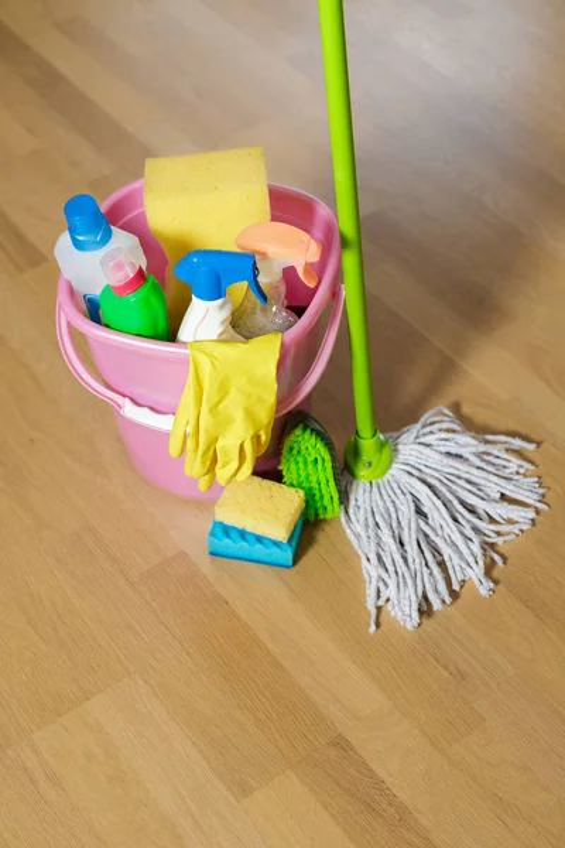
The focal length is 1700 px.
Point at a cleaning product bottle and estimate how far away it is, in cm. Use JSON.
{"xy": [91, 249], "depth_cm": 169.2}
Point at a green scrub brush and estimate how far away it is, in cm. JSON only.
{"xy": [312, 467], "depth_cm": 179.3}
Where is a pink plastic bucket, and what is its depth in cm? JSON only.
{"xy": [167, 363], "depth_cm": 166.8}
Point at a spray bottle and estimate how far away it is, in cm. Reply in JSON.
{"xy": [270, 274], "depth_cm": 168.6}
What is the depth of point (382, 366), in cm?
200.4
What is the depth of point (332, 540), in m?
1.830
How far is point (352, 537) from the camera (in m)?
1.806
